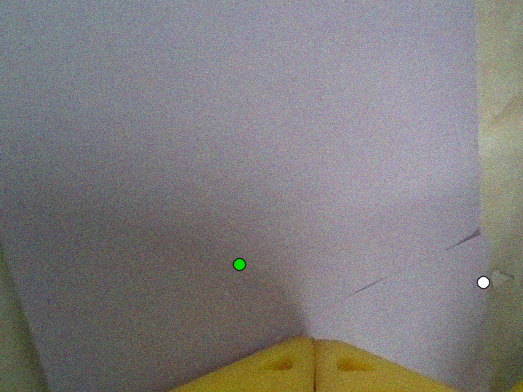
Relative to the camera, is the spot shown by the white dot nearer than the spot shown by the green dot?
No.
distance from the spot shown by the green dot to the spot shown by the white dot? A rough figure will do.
About 8 centimeters.
